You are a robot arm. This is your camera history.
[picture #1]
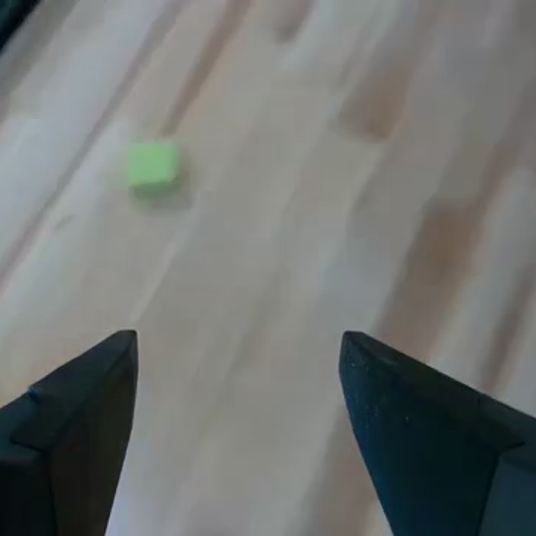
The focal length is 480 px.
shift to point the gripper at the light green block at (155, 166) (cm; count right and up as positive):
-4.2, +1.3
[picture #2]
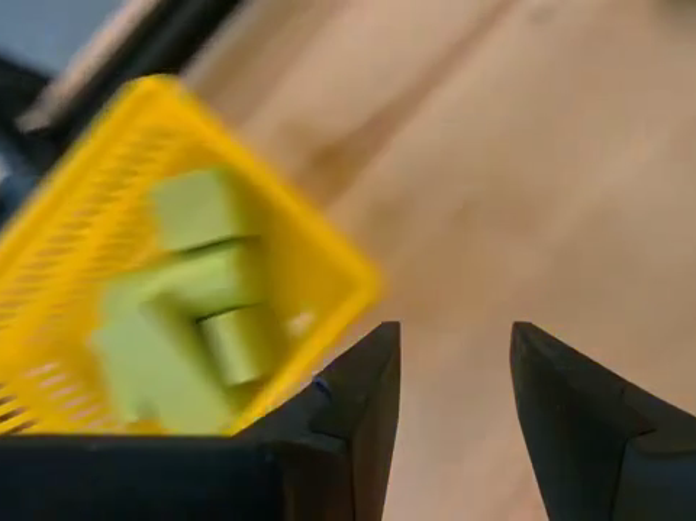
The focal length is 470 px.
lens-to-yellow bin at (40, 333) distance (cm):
21.2
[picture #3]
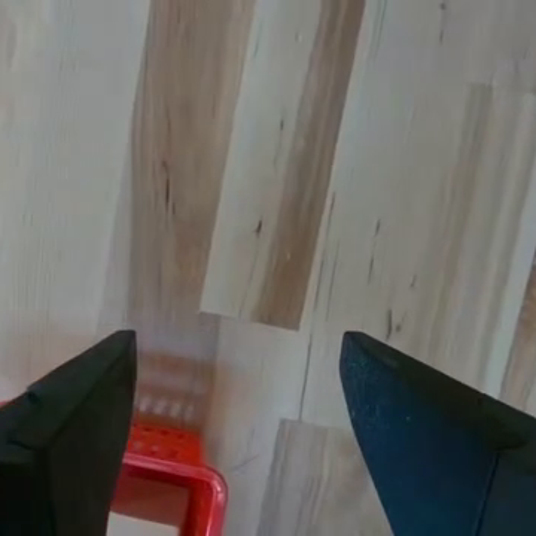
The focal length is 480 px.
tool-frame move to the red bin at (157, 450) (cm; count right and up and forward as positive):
-2.7, -6.8, +5.0
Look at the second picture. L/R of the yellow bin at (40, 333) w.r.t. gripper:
left
